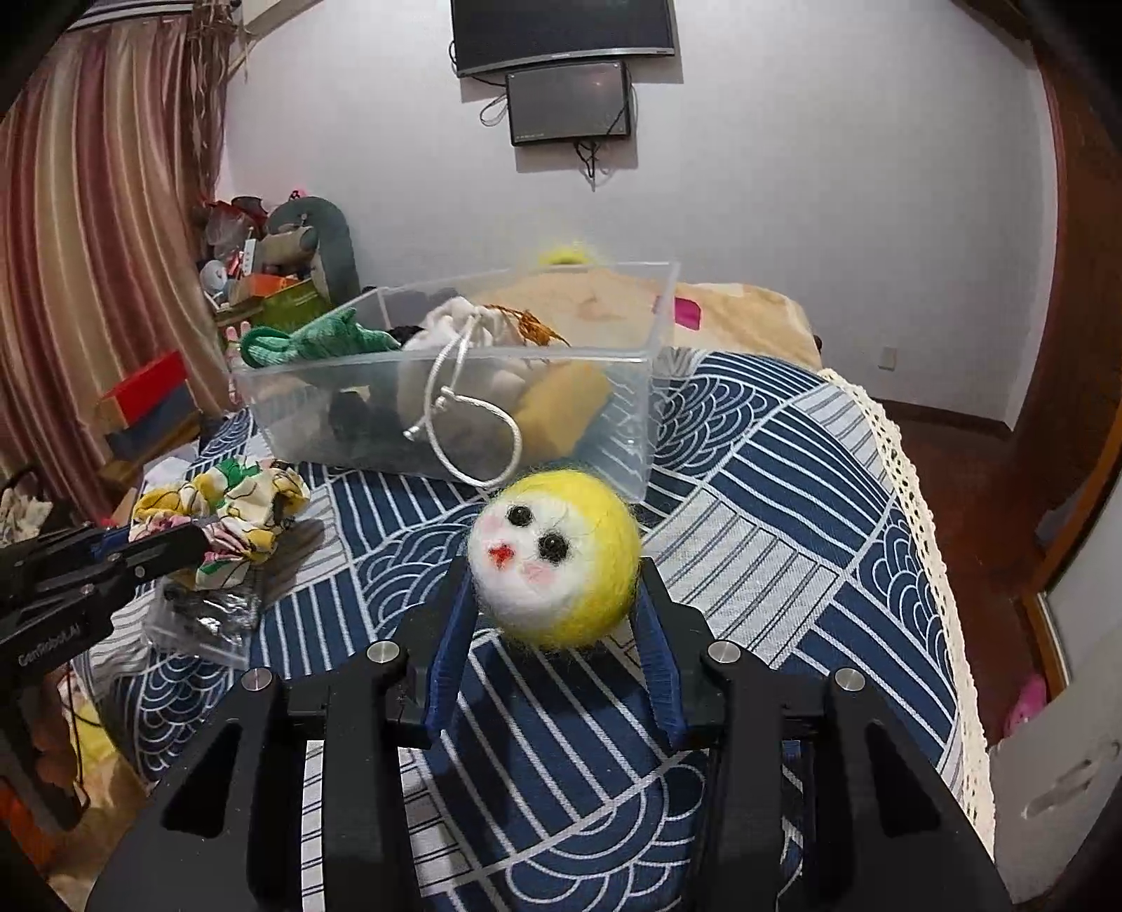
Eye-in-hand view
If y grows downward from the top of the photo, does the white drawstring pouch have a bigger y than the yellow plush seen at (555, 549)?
No.

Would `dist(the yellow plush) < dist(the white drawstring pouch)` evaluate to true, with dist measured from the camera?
Yes.

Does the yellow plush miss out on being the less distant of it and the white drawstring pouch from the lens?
No.

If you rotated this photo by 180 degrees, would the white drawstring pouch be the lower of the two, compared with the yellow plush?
Yes.

